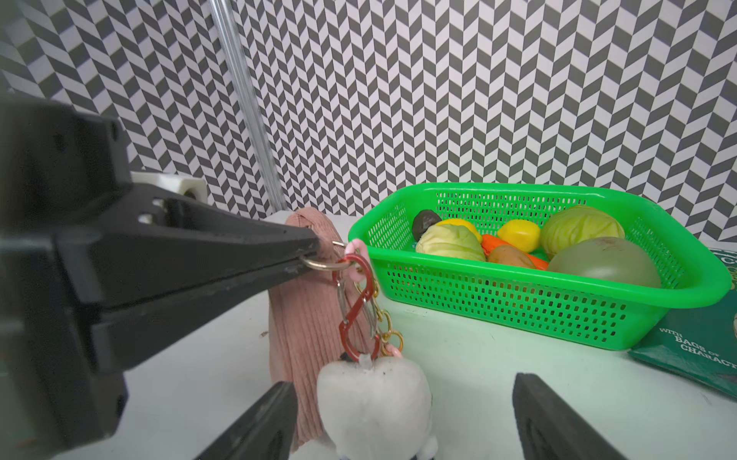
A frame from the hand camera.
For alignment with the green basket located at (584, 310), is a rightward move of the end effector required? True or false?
True
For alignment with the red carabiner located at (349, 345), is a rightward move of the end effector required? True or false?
False
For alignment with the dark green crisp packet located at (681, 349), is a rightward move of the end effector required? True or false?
True
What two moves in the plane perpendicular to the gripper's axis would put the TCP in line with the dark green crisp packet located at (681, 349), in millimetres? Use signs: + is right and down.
(273, 104)
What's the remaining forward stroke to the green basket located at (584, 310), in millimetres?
132
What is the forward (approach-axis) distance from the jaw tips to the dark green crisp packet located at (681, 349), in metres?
0.109
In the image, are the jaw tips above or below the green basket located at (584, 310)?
Below
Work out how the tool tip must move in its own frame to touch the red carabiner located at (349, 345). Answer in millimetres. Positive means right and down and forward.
(-22, 26, 40)
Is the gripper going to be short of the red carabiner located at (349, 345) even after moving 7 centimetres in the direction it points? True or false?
False
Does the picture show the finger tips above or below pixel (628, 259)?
Below
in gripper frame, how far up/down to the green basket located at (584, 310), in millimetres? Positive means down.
82
